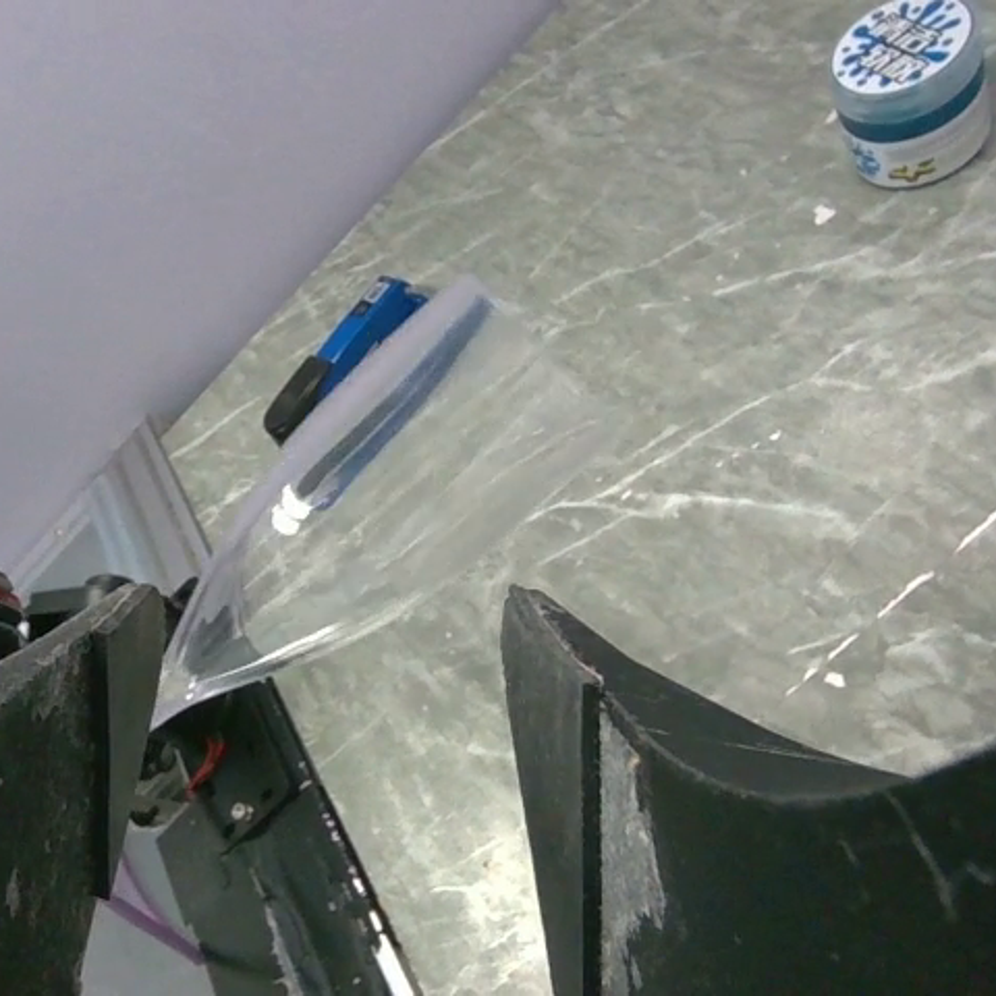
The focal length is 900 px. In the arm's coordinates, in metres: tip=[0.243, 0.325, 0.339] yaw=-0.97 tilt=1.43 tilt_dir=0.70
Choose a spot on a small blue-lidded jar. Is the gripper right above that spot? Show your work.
Small blue-lidded jar: pixel (909, 57)
Where the gripper would land: (798, 861)
Error right in the image ~ 0.145 m
Error up in the image ~ 0.334 m
Image right, in the arm's axes = (cos(yaw), sin(yaw)) = (cos(-0.97), sin(-0.97)) = (0.565, -0.825)
Image up, in the arm's axes = (-sin(yaw), cos(yaw)) = (0.825, 0.565)
Move = error right * image right + error up * image up = 0.145 * (0.565, -0.825) + 0.334 * (0.825, 0.565) = (0.357, 0.069) m
Target = tip + move = (0.243, 0.325) + (0.357, 0.069) = (0.600, 0.394) m
Distance to move = sqrt(0.357**2 + 0.069**2) = 0.364 m
Lined up (within 0.02 m)? 0.364 >= 0.02, so no
